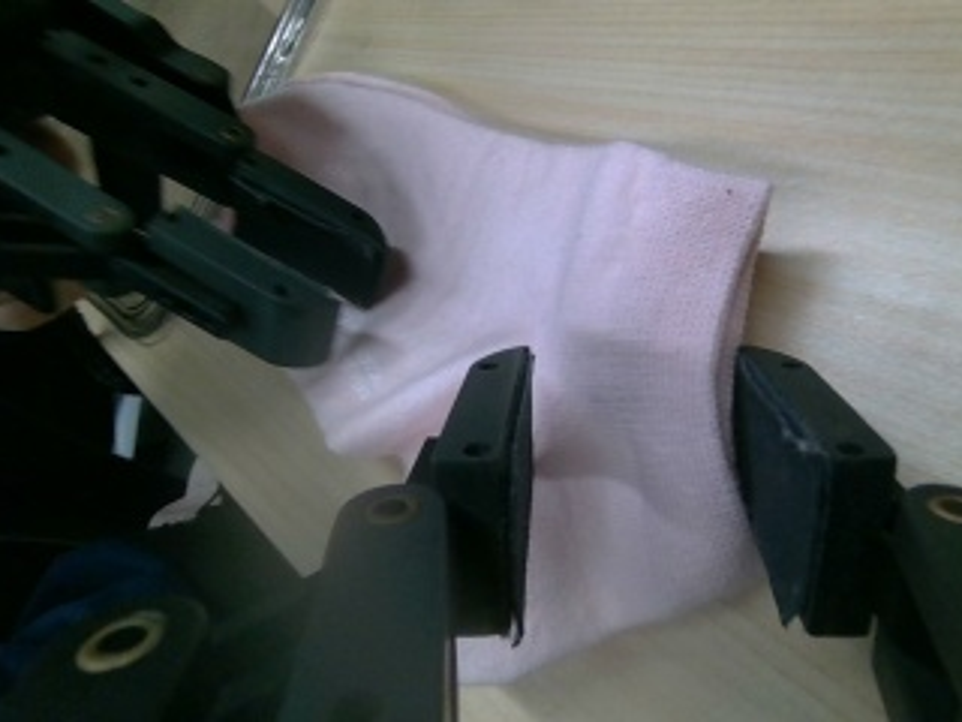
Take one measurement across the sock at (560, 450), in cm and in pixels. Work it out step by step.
Actual span ≈ 11.2 cm
Opposite edges: (503, 132), (595, 638)
Span in pixels = sqrt((595 - 503)^2 + (638 - 132)^2) = 514 px
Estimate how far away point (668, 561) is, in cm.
10.4
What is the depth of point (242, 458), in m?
0.20
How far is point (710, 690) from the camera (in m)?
0.10
